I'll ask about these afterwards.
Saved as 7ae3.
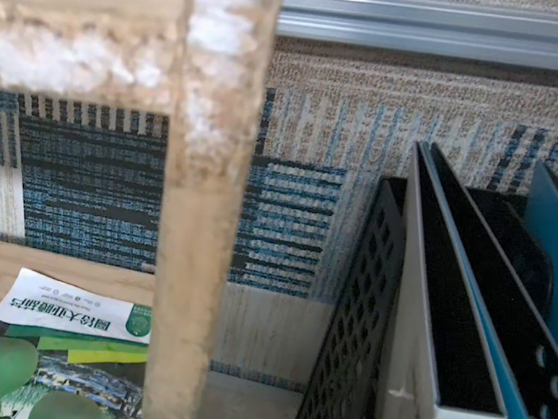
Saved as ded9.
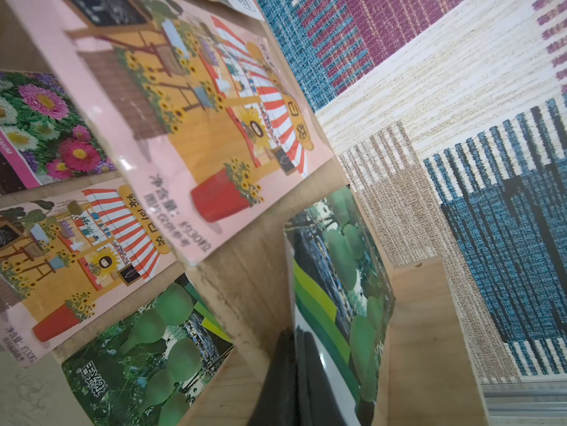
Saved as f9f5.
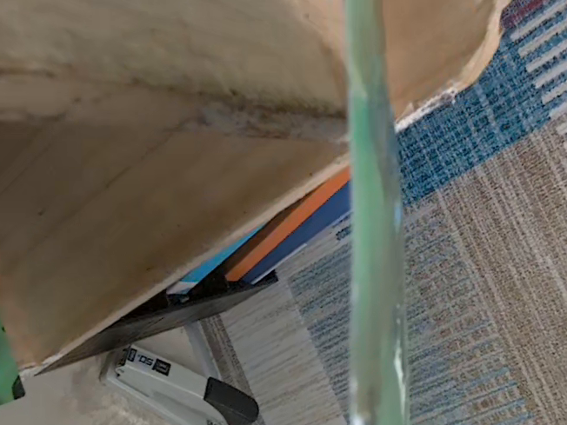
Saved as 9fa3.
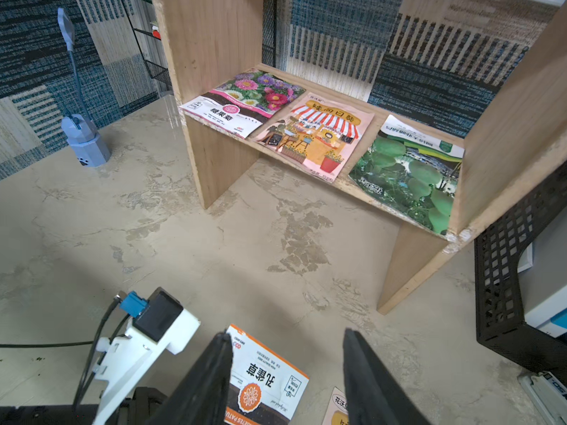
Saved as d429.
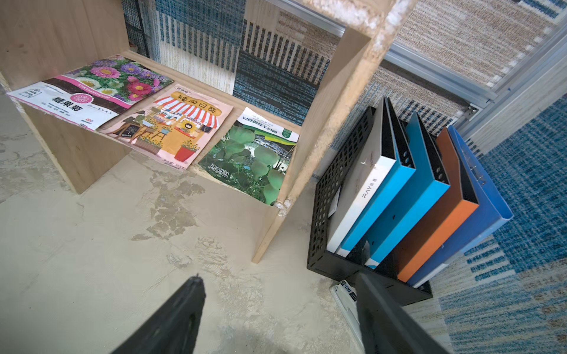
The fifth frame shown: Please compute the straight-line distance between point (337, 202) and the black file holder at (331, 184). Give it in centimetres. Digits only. 6
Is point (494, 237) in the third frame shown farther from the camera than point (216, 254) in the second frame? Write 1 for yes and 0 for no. 1
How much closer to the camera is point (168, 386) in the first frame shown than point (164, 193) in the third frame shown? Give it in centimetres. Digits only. 13
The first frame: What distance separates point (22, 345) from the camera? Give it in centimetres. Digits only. 27
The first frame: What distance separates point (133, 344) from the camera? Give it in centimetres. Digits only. 29
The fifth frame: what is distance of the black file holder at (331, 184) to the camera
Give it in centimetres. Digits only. 53
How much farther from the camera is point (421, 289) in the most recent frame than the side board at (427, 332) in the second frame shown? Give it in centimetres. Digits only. 25
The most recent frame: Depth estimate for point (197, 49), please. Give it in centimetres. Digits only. 52
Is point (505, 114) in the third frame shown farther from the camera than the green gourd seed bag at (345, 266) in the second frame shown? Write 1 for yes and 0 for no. 1
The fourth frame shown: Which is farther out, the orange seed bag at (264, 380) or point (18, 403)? point (18, 403)
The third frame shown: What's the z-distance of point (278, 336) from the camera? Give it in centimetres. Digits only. 68
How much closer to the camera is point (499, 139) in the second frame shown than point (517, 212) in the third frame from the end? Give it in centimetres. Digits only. 21
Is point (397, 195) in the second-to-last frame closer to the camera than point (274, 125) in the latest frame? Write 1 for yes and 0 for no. 1
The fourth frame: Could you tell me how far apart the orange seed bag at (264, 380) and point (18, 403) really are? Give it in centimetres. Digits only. 31
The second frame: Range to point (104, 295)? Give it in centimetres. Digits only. 24
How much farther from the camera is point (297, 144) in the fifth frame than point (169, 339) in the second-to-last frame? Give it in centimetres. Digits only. 16
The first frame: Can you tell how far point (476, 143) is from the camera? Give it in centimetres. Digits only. 47
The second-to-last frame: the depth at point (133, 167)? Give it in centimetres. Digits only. 56
